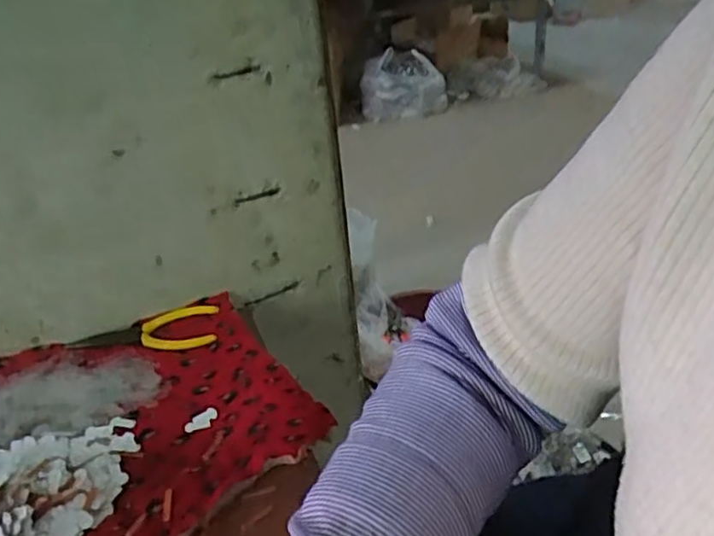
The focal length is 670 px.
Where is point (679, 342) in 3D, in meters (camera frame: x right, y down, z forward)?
(0.128, 0.030, 0.257)

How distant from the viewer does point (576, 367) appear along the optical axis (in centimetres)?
32.3

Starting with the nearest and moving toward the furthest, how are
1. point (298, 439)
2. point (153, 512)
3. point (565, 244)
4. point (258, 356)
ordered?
1. point (565, 244)
2. point (153, 512)
3. point (298, 439)
4. point (258, 356)

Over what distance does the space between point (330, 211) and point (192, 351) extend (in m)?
0.176

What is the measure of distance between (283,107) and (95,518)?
1.149 ft

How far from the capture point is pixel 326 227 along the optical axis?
62.4 cm

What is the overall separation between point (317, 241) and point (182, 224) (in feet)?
0.411

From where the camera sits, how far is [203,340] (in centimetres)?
56.5

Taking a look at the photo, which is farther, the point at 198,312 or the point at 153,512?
the point at 198,312

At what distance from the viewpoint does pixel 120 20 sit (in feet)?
1.498

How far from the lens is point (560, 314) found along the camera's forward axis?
1.029 feet

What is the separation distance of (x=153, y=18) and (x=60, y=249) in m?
0.205

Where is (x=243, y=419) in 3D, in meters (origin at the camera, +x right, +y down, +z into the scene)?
(-0.080, 0.107, 0.476)

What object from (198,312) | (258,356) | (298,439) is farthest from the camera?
(198,312)

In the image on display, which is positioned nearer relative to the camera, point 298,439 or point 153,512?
point 153,512

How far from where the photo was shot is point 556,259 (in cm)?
31.1

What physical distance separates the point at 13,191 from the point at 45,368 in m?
0.140

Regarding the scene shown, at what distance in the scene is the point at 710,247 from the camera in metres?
0.242

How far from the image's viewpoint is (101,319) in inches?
22.84

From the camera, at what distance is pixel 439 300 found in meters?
0.396

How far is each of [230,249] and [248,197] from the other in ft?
0.159

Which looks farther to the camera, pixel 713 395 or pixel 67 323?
pixel 67 323

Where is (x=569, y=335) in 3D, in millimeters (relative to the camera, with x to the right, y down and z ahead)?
(103, 32, 316)
